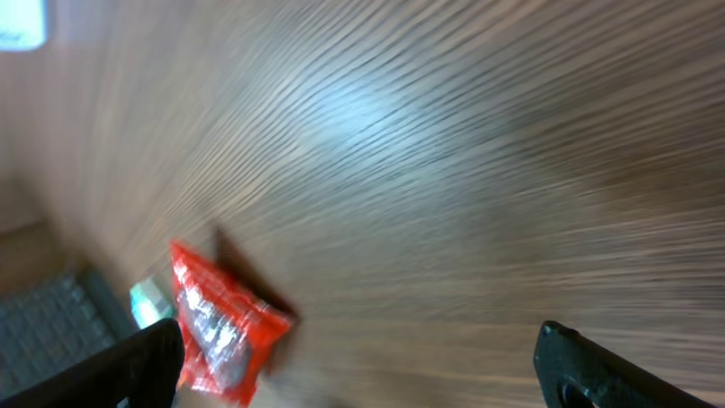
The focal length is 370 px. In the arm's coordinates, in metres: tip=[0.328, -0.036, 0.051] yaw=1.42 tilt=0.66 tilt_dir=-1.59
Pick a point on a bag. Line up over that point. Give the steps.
Bag: at (232, 326)
Where the gripper would land: (461, 233)
Gap right in the picture ≈ -0.138 m
Gap up in the picture ≈ -0.121 m
Picture right, in the arm's axes = (cos(yaw), sin(yaw)) = (cos(1.42), sin(1.42)) = (0.150, 0.989)
Picture up, in the arm's axes = (-sin(yaw), cos(yaw)) = (-0.989, 0.150)
Move = gap right * picture right + gap up * picture up = -0.138 * (0.150, 0.989) + (-0.121) * (-0.989, 0.150) = (0.099, -0.155) m
New position = tip + move = (0.328, -0.036) + (0.099, -0.155) = (0.427, -0.191) m
Distance to move = sqrt(0.099^2 + (-0.155)^2) = 0.184 m
Lined up already (within 0.02 m)? 0.184 >= 0.02, so no
